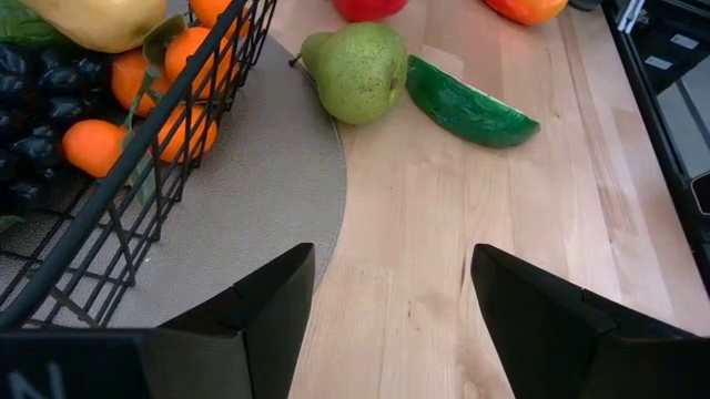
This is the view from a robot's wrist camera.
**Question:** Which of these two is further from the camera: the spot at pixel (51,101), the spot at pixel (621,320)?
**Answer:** The spot at pixel (51,101)

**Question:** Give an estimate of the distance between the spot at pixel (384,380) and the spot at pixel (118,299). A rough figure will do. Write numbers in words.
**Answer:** Sixteen centimetres

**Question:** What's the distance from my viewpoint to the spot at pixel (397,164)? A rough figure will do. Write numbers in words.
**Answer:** Thirty centimetres

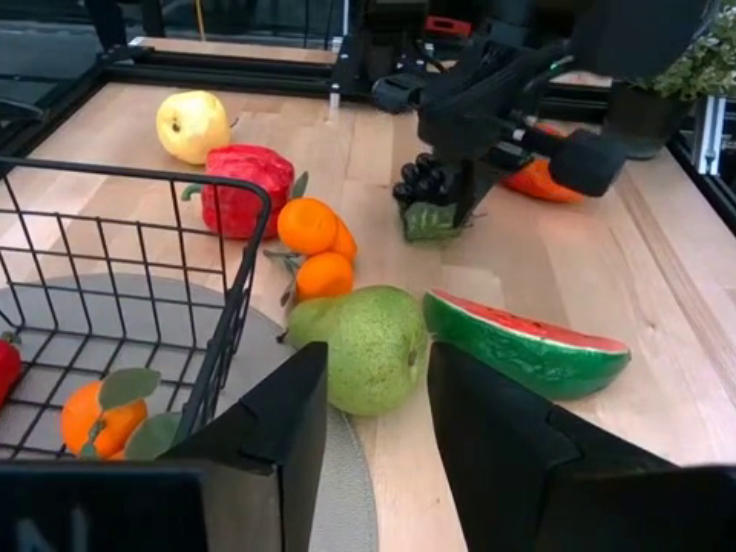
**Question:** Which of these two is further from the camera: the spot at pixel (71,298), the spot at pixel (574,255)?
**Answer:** The spot at pixel (574,255)

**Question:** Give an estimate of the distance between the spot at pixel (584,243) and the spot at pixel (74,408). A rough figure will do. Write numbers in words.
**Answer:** Forty-four centimetres

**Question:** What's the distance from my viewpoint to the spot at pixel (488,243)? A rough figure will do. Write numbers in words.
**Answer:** Forty-eight centimetres

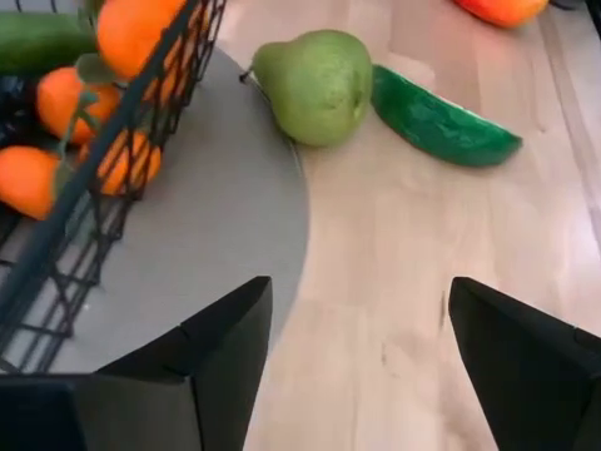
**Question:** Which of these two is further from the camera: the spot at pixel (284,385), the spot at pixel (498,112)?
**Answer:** The spot at pixel (498,112)

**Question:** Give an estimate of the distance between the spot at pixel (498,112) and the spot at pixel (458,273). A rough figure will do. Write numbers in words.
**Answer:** Twenty centimetres

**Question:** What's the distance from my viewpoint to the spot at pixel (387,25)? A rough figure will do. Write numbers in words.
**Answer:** Forty-three centimetres

